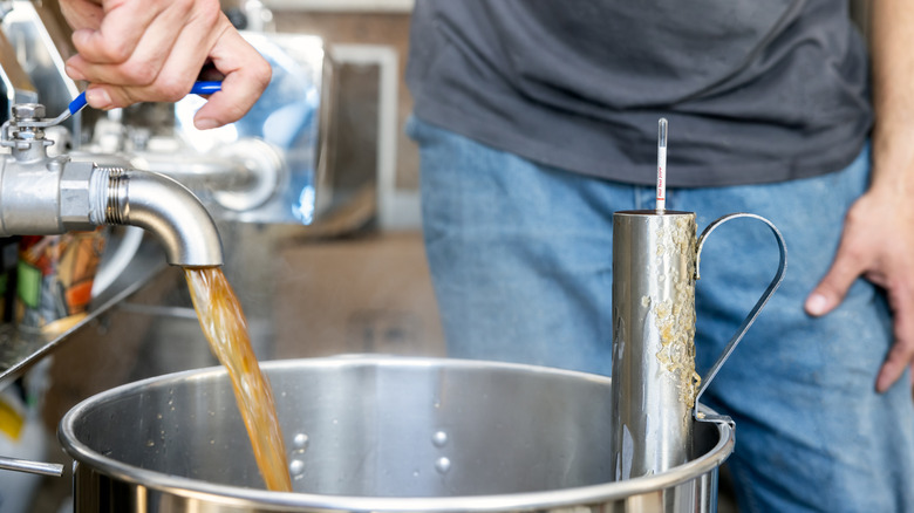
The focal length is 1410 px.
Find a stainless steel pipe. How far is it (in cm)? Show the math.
Location: (661, 336)
Opposite edges: (645, 474), (677, 212)
Size in the image = sqrt((677 - 645)^2 + (474 - 212)^2) = 264 px
True size: about 15.8 cm
Distance from the camera = focal length * true size / size in the image = 1410 * 15.8 / 264 = 84.4 cm
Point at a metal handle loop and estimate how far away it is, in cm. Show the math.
Location: (755, 308)
Opposite edges: (698, 416), (757, 217)
Size in the image = sqrt((757 - 698)^2 + (416 - 217)^2) = 208 px
True size: about 12.7 cm
Distance from the camera = focal length * true size / size in the image = 1410 * 12.7 / 208 = 86.1 cm
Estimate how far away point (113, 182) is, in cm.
81.3
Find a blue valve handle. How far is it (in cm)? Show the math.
Location: (82, 103)
Opposite edges: (19, 122), (220, 84)
Size in the image = sqrt((220 - 19)^2 + (122 - 84)^2) = 205 px
True size: about 13.0 cm
Distance from the camera = focal length * true size / size in the image = 1410 * 13.0 / 205 = 89.4 cm
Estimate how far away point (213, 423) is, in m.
0.935
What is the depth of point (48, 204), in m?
0.809
